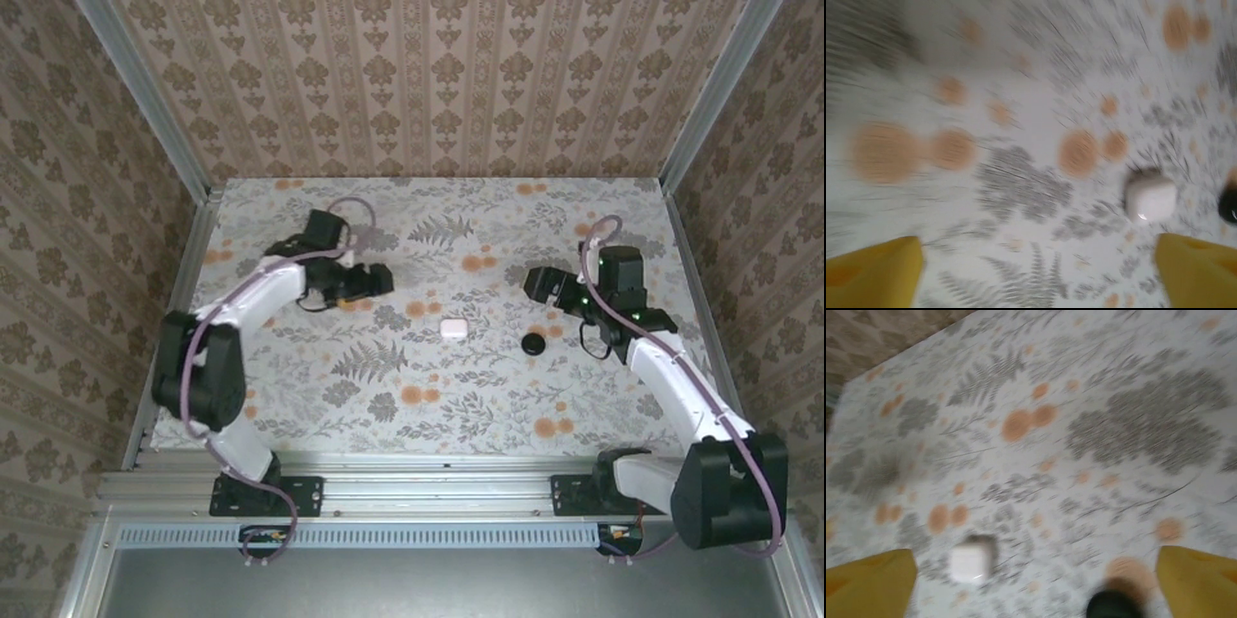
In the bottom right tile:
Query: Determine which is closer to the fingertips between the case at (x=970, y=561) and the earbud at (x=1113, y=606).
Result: the earbud
